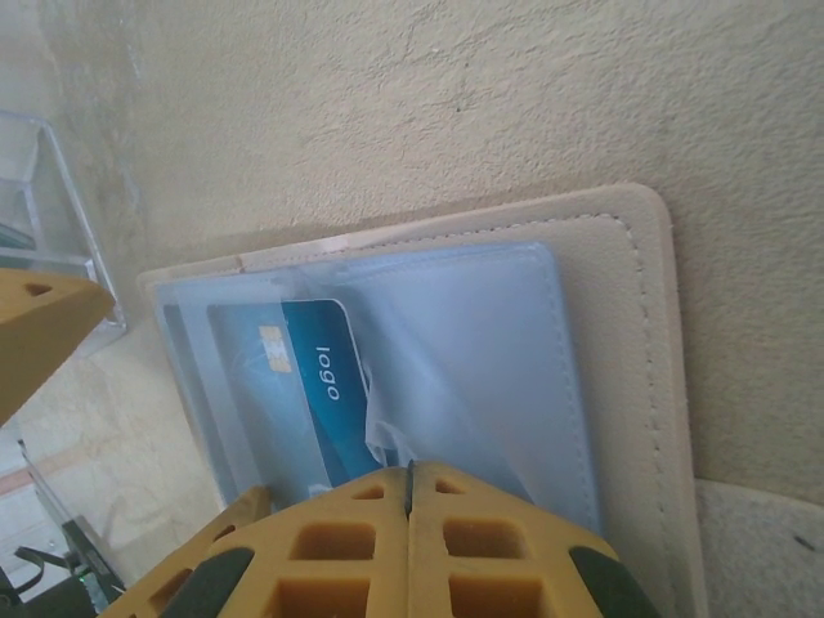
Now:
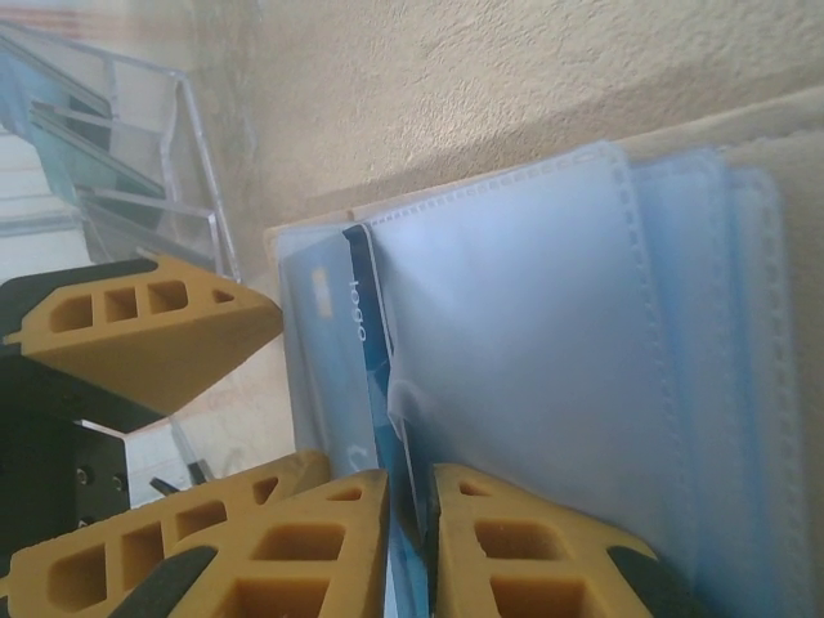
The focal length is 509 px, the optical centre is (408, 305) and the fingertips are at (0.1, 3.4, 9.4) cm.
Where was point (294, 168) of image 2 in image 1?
[183, 222]
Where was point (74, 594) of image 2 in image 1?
out of view
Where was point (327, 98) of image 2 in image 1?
[214, 166]
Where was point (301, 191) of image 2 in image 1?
[192, 243]
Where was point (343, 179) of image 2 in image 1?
[233, 235]
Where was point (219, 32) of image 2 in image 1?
[90, 90]
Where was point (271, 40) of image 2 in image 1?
[151, 108]
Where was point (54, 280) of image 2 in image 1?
out of view
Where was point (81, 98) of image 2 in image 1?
out of view
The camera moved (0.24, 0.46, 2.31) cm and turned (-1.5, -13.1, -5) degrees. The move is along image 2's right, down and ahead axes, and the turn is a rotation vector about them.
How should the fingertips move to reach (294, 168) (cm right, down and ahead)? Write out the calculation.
In image 1: (183, 222)
Lens distortion: small
Corrected for the turn = (183, 222) rotated by (1.5, 13.1, 5) degrees = (318, 201)
Disparity in y = 201 - 168 = 33 px
Pixels from centre = 201 - 305 = -104 px
Depth = (focal length · move down - pixels from centre · move ahead) / disparity = (509 · 0.46 - (-104) · 2.31) / 33 = (234.14 - (-240.24)) / 33 = 474.38 / 33 = 14.4 cm
Right of the camera = (x - centre x) · depth / focal length = (294 - 408) · 14.4 / 509 = -3.2 cm
Down from the camera = (y - centre y) · depth / focal length = (168 - 305) · 14.4 / 509 = -3.9 cm
From the fingertips = (right, down, depth) - fingertips = (-3.2, -3.9, 14.4) - (0.1, 3.4, 9.4) = (-3.3, -7.3, 5.0) cm
Would closing now pinch that exact spot? no
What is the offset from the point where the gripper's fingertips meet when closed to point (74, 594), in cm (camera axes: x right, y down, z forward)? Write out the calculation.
In image 1: out of view, so can't triangulate
Depth by eye ≈ 10.1 cm
Right of the camera = (x - centre x) · depth / focal length = (74 - 408) · 10.1 / 509 = -6.6 cm
Down from the camera = (y - centre y) · depth / focal length = (594 - 305) · 10.1 / 509 = 5.7 cm
From the fingertips = (right, down, depth) - fingertips = (-6.6, 5.7, 10.1) - (0.1, 3.4, 9.4) = (-6.7, 2.3, 0.7) cm
Would closing now pinch that exact spot? no
